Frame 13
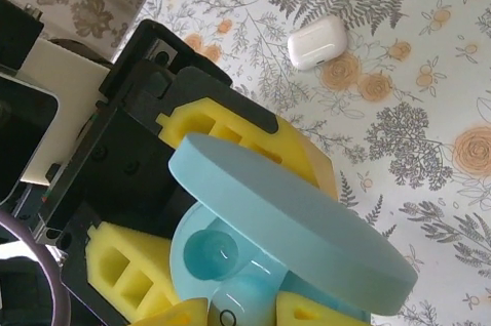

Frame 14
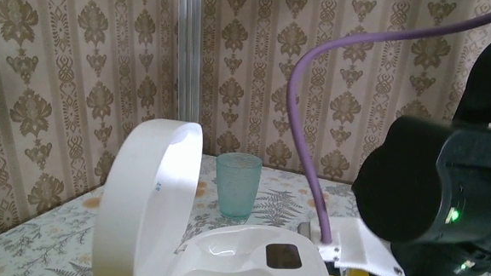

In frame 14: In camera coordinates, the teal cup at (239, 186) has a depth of fifty-three centimetres.
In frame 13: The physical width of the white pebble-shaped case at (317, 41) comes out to four centimetres.
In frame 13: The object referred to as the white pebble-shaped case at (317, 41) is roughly six centimetres long.
